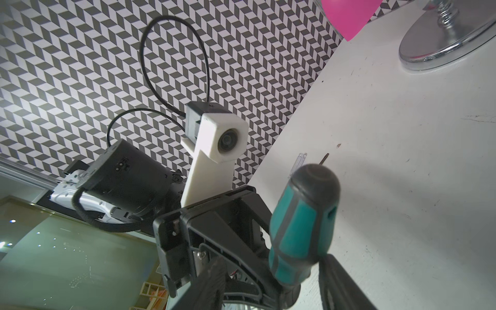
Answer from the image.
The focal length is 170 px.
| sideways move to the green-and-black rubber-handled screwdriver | right: 1.5cm |
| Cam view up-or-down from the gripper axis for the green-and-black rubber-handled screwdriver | up |
